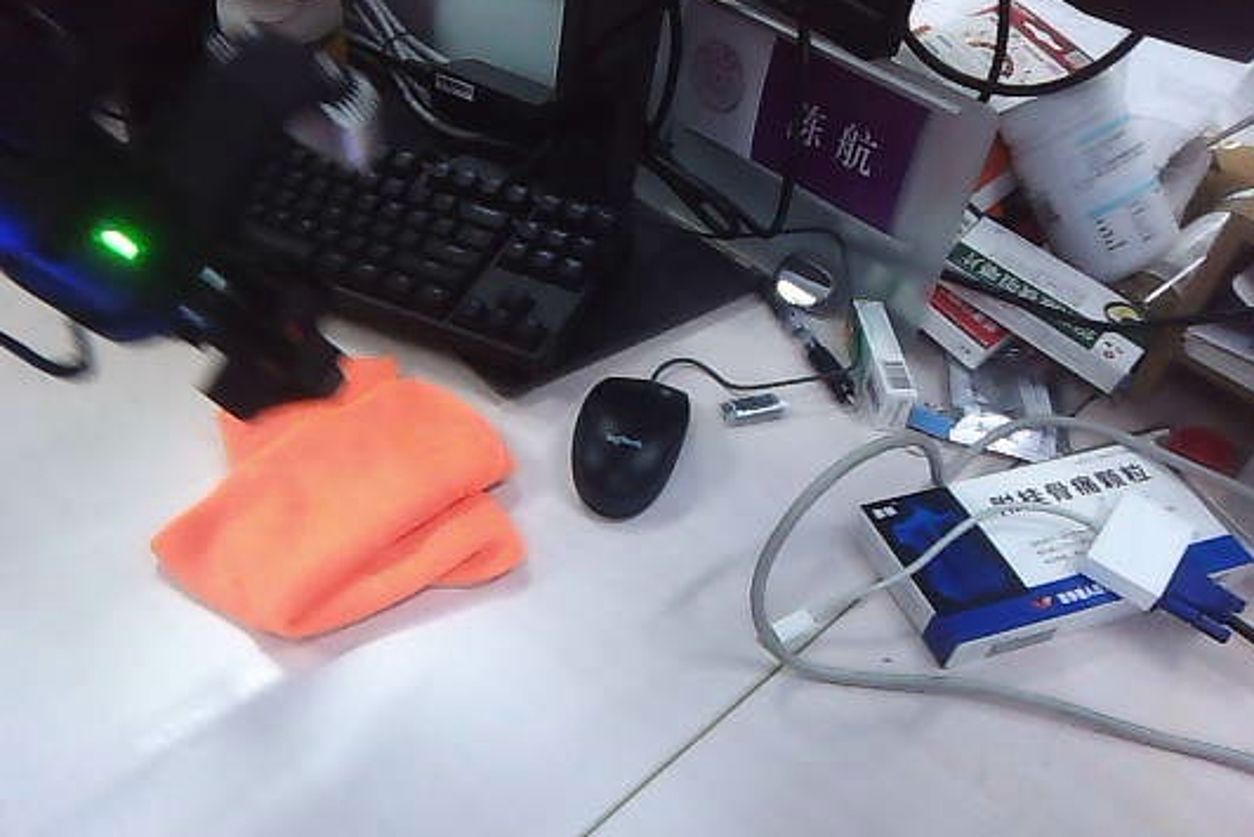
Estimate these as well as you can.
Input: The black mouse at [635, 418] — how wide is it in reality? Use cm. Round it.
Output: That'd be about 6 centimeters.
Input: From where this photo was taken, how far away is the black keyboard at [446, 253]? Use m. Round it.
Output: Approximately 0.67 meters.
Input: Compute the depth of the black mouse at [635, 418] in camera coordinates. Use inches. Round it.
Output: 24 inches, roughly.
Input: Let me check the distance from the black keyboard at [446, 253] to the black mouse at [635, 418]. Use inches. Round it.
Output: Approximately 7 inches.
